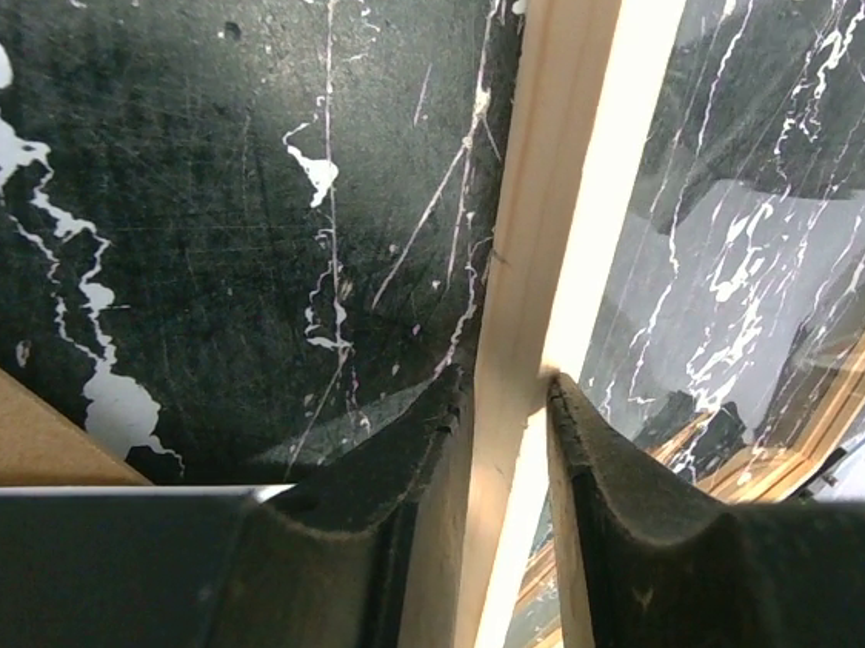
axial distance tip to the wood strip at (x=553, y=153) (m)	0.013
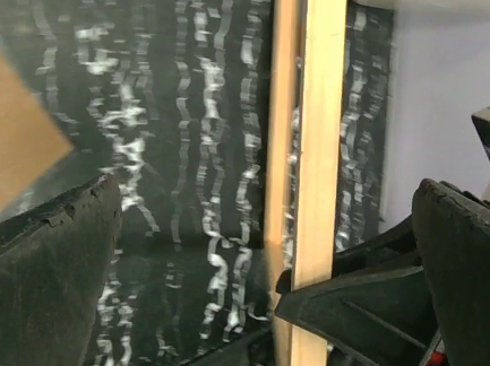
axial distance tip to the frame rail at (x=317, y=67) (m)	0.108
